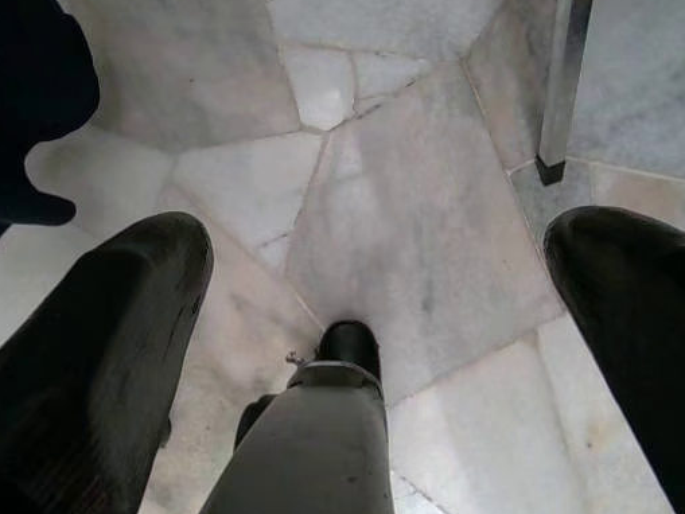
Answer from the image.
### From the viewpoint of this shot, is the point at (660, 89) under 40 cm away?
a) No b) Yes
a

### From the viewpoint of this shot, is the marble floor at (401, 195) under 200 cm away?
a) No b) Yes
b

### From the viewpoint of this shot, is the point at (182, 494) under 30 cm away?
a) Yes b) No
b

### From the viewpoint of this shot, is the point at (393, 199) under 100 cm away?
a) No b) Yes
b

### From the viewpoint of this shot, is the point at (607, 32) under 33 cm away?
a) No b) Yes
a

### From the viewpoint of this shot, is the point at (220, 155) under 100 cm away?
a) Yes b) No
a

